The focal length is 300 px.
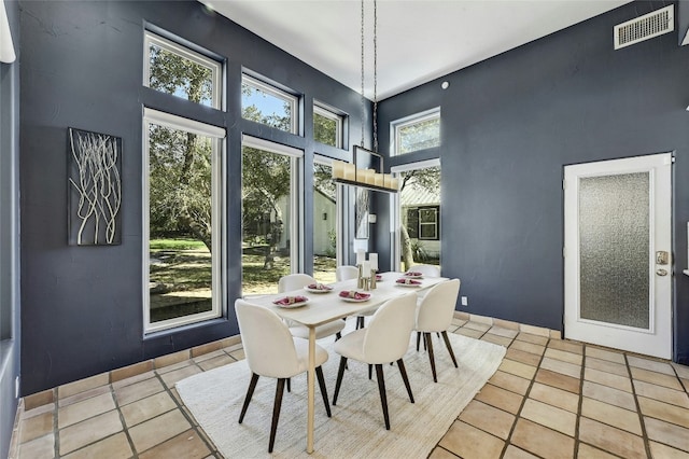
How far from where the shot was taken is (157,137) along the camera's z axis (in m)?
2.87

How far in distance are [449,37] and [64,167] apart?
4.02 meters

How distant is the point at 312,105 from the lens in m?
4.22

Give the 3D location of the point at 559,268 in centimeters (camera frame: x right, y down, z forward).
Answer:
(248, 45, 345)

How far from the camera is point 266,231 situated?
3.80 metres

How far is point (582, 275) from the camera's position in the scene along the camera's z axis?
333 cm

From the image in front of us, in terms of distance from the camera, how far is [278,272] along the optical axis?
157 inches

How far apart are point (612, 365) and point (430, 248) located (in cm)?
244

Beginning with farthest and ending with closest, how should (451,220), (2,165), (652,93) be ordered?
1. (451,220)
2. (652,93)
3. (2,165)

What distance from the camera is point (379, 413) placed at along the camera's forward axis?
6.72ft

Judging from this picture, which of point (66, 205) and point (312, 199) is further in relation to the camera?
point (312, 199)

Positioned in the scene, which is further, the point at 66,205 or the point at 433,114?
the point at 433,114

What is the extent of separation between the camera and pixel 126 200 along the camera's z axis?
2.55 m

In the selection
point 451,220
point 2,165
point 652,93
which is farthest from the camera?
point 451,220

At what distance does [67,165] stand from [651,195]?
517cm

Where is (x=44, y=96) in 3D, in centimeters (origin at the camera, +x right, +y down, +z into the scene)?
(-219, -97, 219)

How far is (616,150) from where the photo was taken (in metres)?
3.12

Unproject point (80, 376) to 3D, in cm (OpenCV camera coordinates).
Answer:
(-206, 114, 233)

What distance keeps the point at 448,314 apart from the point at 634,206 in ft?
7.60

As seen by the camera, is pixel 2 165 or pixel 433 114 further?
pixel 433 114

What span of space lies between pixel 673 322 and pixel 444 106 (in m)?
3.56

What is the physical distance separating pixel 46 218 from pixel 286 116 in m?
2.75

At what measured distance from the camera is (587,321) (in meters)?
3.30
